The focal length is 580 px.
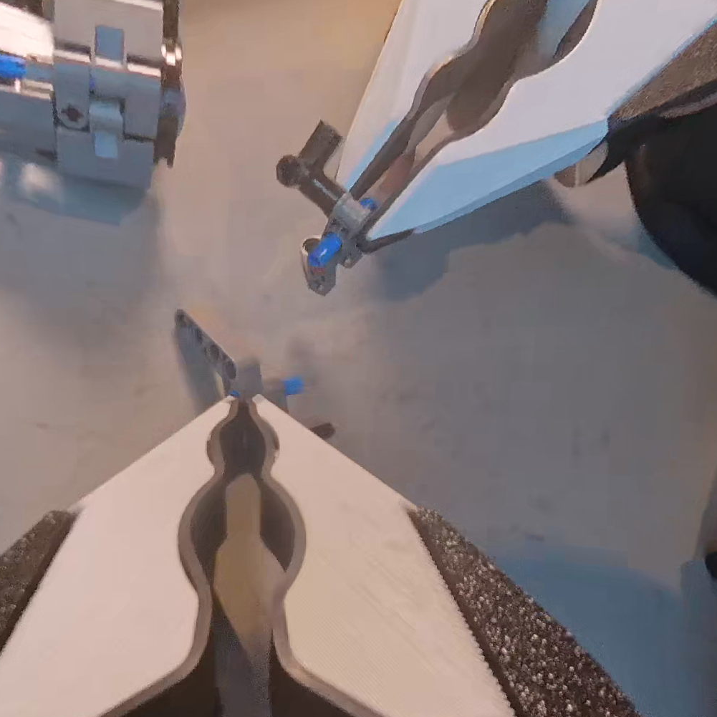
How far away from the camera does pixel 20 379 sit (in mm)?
134

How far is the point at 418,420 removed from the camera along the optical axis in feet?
0.68

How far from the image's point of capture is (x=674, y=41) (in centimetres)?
17.7

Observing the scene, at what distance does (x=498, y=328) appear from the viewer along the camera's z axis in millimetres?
252

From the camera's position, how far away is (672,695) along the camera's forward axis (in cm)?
21.7

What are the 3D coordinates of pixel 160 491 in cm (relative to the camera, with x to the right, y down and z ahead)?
(-3.5, 2.4, 9.4)

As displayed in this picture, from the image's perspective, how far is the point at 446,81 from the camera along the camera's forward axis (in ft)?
0.58

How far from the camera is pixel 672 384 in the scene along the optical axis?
1.011 ft

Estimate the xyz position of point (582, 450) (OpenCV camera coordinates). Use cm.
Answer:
(8.7, 4.1, 25.0)

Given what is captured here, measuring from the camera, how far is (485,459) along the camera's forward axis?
216 mm

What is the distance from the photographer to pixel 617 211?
1.147 feet
